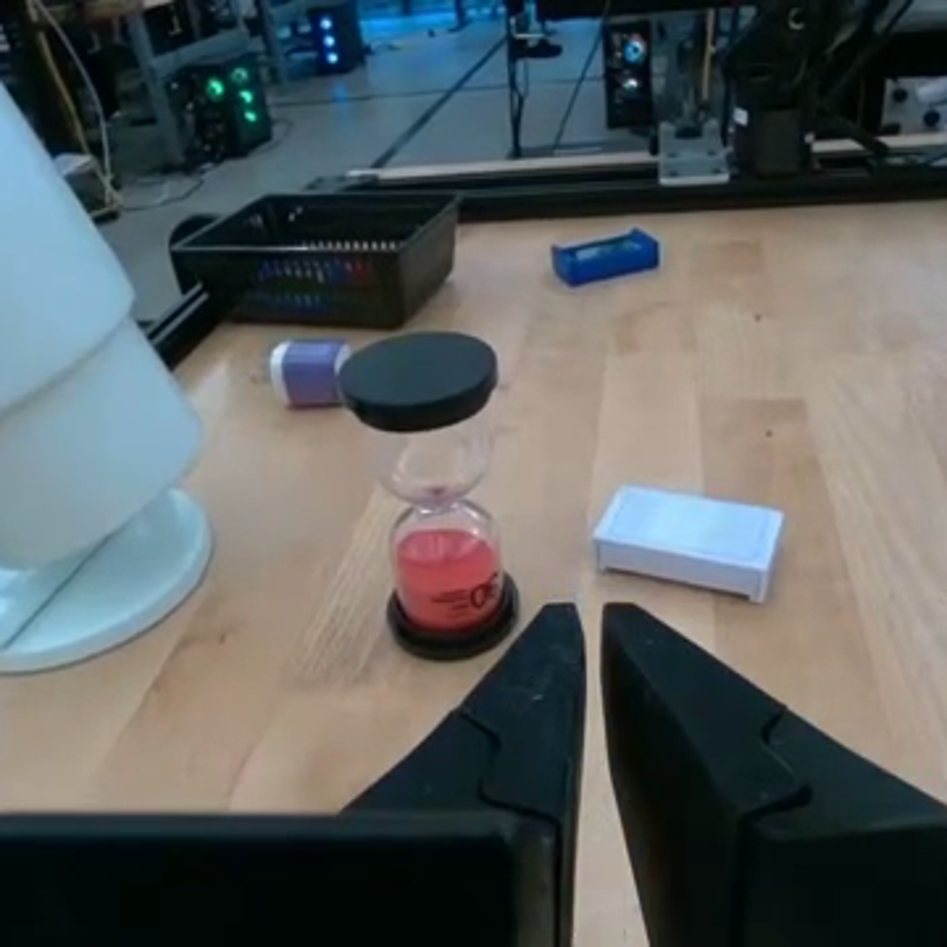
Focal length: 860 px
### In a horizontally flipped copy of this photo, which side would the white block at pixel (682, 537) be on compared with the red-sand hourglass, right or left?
left

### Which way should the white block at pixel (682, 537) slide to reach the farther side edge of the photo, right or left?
left

